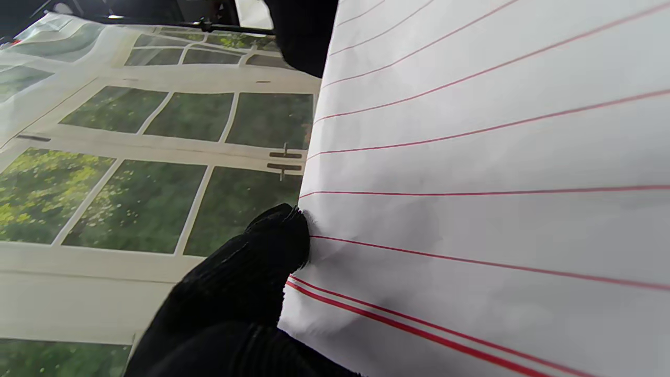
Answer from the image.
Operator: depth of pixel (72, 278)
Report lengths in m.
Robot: 0.403 m
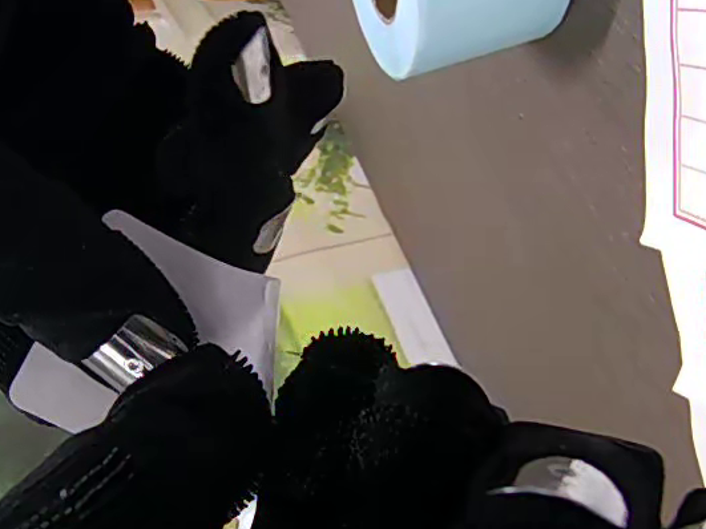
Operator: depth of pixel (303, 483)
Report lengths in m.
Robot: 0.095 m
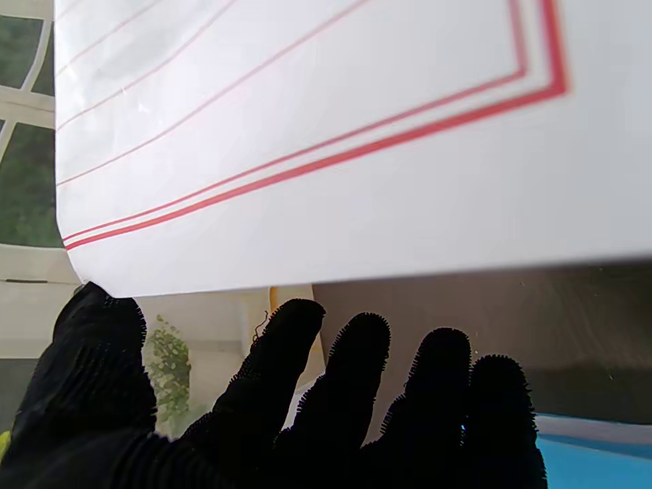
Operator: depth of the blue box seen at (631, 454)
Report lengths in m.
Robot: 0.129 m
